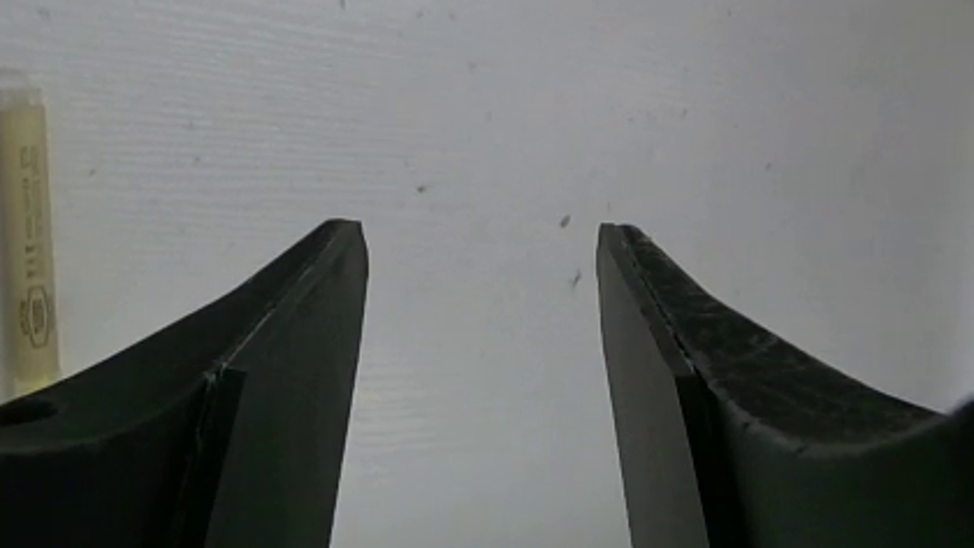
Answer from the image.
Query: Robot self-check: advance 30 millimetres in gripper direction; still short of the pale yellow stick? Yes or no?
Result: Yes
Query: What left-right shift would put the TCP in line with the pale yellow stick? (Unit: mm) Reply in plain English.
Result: Estimate: 129 millimetres left.
